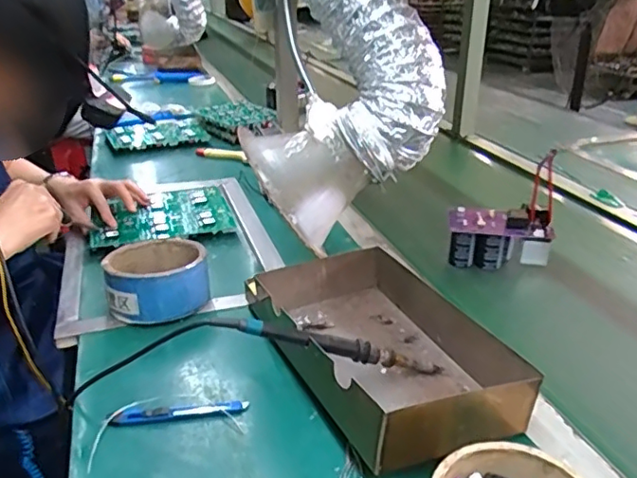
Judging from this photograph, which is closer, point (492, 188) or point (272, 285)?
point (272, 285)

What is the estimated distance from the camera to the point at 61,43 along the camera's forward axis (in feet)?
2.87

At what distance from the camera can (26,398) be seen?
2.802ft

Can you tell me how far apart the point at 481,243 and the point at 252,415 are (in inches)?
16.33

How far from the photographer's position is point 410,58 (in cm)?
73.7

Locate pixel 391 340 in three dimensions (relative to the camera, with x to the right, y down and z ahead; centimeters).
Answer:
(8.2, 11.3, 64.6)

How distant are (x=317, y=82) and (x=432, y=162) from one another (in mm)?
388

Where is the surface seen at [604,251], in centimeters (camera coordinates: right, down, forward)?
(41.6, 1.9, 84.4)

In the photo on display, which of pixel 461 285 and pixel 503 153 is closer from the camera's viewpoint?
pixel 461 285

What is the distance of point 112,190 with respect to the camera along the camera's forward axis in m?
0.94

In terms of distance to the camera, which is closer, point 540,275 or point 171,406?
point 171,406

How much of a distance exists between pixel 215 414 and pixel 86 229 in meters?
0.48

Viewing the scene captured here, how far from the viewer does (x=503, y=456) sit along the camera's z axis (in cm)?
45.1

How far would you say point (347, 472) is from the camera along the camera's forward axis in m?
0.49

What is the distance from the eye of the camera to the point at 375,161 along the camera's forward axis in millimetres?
756

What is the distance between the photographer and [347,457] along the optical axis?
508mm

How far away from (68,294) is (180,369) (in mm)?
252

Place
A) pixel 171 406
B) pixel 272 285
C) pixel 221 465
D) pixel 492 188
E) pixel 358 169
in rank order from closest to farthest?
pixel 221 465 < pixel 171 406 < pixel 272 285 < pixel 358 169 < pixel 492 188

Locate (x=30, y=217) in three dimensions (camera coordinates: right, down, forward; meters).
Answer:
(-0.356, -0.026, 0.717)

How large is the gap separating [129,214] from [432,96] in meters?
0.52

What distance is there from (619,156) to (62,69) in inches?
44.65

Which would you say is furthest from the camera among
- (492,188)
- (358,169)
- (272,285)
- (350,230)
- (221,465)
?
(492,188)

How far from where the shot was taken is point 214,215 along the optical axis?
95.1 cm
